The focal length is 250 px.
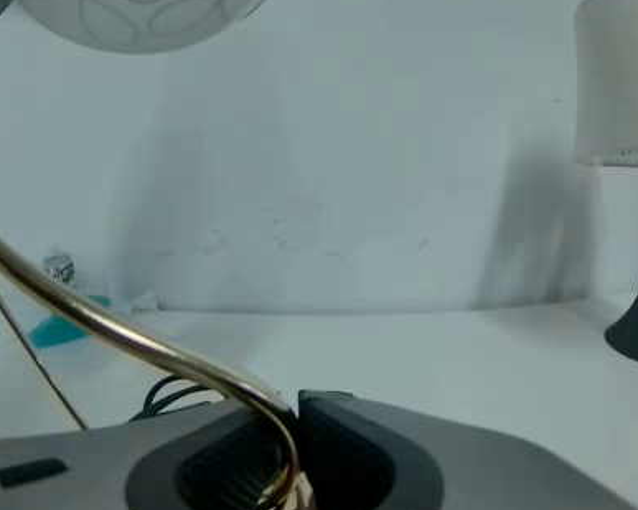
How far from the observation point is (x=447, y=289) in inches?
13.92

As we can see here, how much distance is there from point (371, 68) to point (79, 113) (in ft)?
2.40

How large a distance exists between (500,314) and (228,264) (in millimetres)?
439

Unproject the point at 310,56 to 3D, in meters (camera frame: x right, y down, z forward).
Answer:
(-0.005, -0.306, 0.331)

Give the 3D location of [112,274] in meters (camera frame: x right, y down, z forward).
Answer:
(-0.518, 0.046, 0.503)

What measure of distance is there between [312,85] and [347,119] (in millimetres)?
78

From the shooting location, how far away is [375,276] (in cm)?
37.3

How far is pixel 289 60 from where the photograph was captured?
33.8 cm

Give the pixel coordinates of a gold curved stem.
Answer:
(55, 302)

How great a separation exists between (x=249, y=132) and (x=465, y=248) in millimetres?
373

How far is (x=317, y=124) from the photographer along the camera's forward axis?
0.35 m

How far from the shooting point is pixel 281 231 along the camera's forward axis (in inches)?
15.39

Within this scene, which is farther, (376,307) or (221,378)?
(376,307)

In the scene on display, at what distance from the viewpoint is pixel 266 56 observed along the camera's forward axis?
343 mm

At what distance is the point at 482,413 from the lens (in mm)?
159

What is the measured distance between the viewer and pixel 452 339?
0.27 metres

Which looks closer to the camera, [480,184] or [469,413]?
[469,413]
